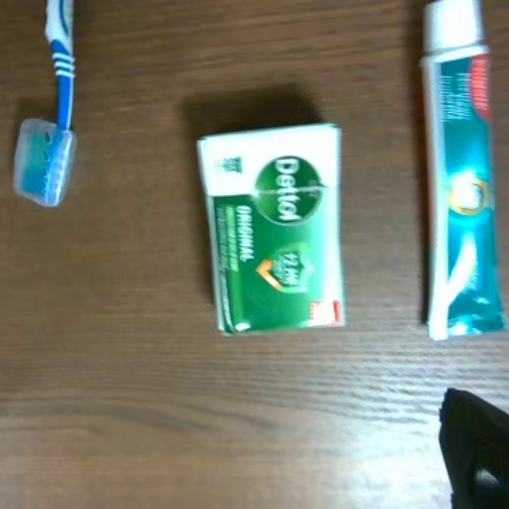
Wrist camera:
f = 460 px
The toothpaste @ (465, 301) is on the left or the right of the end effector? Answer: Right, I think.
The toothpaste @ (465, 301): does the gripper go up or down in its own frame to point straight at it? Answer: You'd move down.
